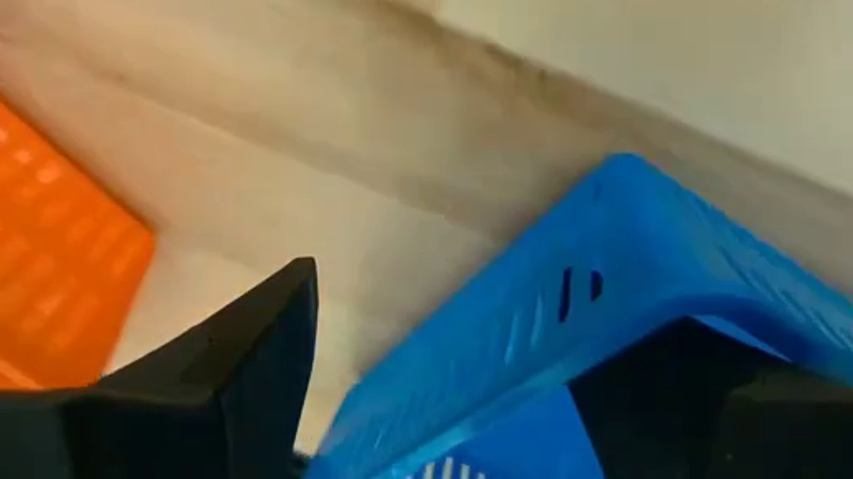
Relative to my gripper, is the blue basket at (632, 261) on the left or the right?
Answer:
Looks like right.
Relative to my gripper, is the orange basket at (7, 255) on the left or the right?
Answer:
Looks like left.
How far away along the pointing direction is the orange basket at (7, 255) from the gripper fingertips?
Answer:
It's 0.9 cm.
